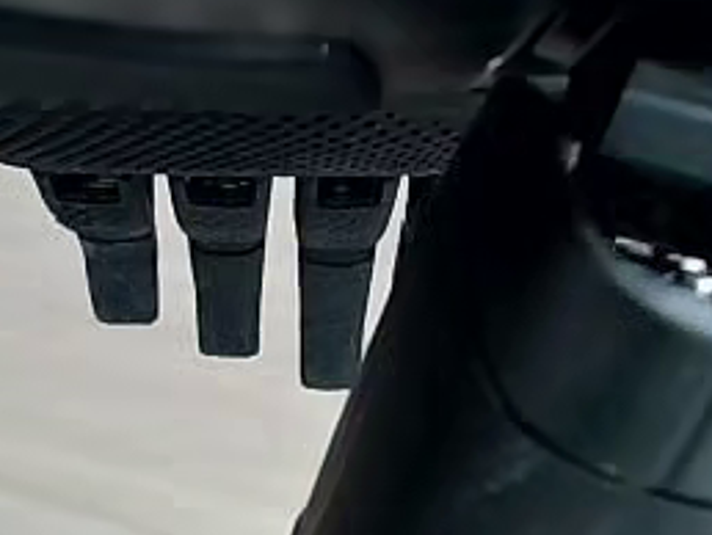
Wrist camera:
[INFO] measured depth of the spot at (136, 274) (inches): 6.5
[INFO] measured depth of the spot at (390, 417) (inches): 2.5
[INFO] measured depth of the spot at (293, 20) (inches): 2.1
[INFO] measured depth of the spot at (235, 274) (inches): 6.4
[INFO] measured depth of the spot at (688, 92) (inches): 2.1
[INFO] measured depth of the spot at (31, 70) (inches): 2.3
